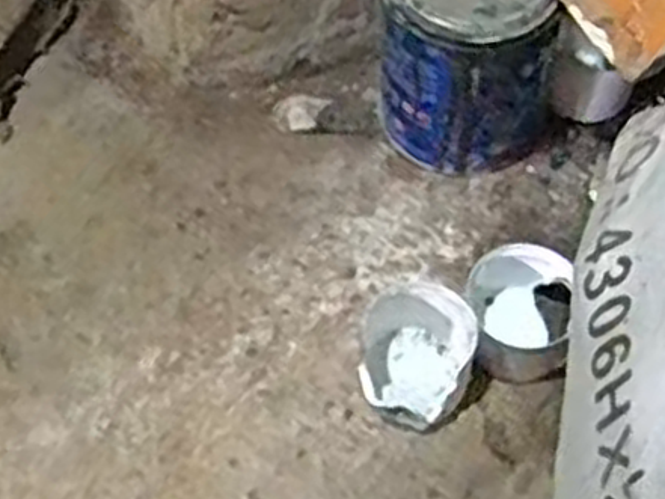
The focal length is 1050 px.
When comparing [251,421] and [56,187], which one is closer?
[251,421]

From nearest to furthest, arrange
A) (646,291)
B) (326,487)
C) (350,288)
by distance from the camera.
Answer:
1. (646,291)
2. (326,487)
3. (350,288)

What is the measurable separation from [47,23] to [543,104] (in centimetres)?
34.1

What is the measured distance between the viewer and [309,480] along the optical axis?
1.898 feet

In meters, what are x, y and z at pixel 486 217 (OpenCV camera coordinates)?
(0.099, -0.020, 0.670)

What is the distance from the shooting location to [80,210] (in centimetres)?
66.8

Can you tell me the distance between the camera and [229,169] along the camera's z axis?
688 mm

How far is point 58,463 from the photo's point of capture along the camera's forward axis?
22.91 inches

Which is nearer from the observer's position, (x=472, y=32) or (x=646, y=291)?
(x=646, y=291)

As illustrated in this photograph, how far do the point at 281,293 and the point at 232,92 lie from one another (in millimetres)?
154

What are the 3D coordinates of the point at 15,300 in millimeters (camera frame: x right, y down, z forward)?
(-187, 30, 634)

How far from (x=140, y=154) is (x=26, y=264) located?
103mm

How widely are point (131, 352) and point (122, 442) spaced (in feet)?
0.182

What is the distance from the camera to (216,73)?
70.6 cm

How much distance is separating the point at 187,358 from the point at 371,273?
0.122m

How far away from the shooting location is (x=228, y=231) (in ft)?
2.174

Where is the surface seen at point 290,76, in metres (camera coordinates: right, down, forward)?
(-0.028, -0.117, 0.717)

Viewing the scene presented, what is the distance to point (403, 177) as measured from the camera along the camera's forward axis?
68.5cm

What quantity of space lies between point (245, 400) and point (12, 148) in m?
0.233

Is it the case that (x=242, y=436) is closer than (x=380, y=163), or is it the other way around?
(x=242, y=436)

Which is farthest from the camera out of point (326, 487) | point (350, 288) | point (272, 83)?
point (272, 83)

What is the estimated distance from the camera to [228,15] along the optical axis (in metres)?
0.679

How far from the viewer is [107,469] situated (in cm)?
58.0
